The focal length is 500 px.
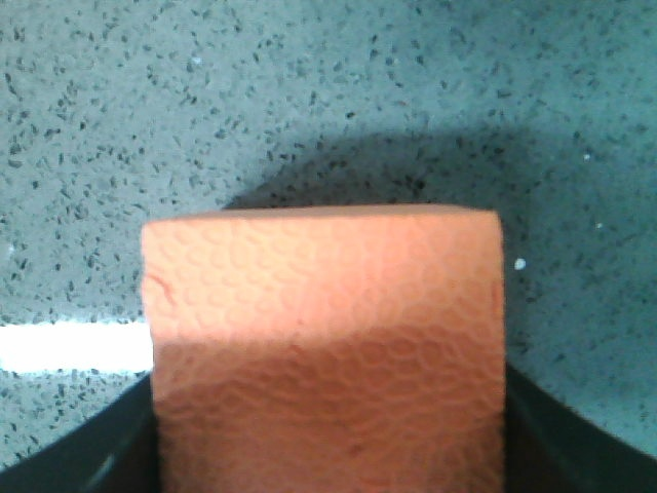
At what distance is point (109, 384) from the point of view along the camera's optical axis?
135 mm

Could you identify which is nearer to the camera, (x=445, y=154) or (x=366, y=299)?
(x=366, y=299)

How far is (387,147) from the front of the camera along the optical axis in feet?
0.434

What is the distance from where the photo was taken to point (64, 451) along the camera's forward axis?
0.234ft

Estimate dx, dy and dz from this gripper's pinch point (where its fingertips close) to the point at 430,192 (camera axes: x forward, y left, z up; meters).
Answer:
(0.016, -0.025, 0.043)

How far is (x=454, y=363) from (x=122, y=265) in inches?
3.69

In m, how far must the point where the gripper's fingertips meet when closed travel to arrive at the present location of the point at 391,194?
0.048

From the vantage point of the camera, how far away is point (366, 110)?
131mm

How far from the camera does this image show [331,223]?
74 millimetres

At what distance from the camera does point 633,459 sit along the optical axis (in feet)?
0.218

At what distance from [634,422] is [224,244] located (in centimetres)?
12.7

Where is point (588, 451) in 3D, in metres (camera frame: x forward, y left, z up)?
(0.070, -0.035, -0.030)

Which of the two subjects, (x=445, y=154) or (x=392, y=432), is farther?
(x=445, y=154)

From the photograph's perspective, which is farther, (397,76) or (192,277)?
(397,76)

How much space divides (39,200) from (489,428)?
120 mm

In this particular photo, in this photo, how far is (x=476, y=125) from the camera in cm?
13.2

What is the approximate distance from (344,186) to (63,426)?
0.324 feet

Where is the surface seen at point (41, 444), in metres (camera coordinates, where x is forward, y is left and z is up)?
(0.136, 0.078, -0.056)

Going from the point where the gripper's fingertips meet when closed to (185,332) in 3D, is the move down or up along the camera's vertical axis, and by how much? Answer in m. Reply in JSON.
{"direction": "up", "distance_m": 0.017}

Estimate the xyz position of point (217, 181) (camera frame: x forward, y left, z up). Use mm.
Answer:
(132, 30, 14)

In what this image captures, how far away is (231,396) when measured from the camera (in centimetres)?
7.6

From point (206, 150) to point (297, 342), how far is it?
0.074 meters

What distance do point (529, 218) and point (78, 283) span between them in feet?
0.394

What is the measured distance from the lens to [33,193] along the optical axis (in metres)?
0.132

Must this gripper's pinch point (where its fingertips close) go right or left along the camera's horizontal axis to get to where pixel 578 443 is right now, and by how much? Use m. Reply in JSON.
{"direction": "right", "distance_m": 0.034}
